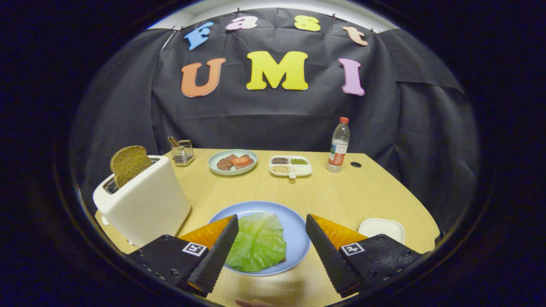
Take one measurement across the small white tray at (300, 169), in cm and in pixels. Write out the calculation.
Actual size ≈ 16.3 cm
Edges: (269, 166), (311, 166)
Size in the image = 311 - 269 = 42 px
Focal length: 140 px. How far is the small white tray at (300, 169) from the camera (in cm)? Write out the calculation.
Distance = focal length · actual size / size in the image = 140 · 16.3 / 42 = 54.3 cm
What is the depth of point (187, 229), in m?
0.21
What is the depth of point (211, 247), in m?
0.07
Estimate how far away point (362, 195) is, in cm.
35.4
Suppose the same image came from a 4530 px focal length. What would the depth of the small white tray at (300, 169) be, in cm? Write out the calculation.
Distance = focal length · actual size / size in the image = 4530 · 16.3 / 42 = 1758.1 cm
